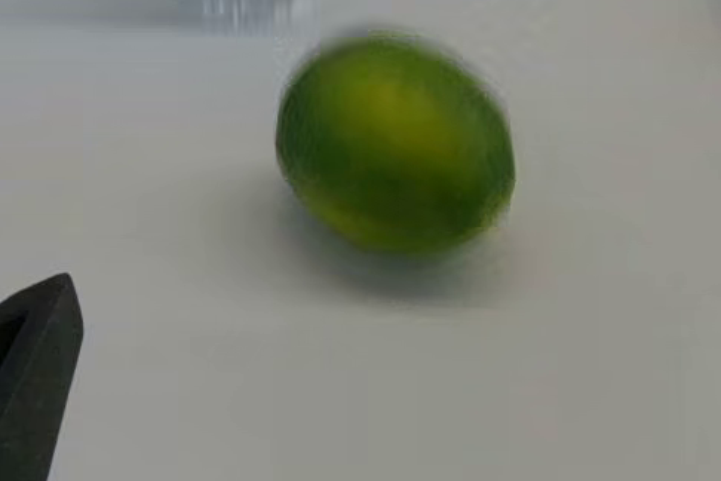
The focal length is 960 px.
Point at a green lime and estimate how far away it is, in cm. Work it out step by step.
Position in the image: (390, 123)
Edges: (298, 73), (494, 220)
Apparent size = sqrt((494 - 298)^2 + (220 - 73)^2) = 245 px
Actual size ≈ 7.6 cm
Depth = focal length * actual size / apparent size = 960 * 7.6 / 245 = 29.8 cm
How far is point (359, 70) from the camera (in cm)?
28.9
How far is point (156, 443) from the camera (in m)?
0.271
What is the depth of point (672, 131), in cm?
38.5
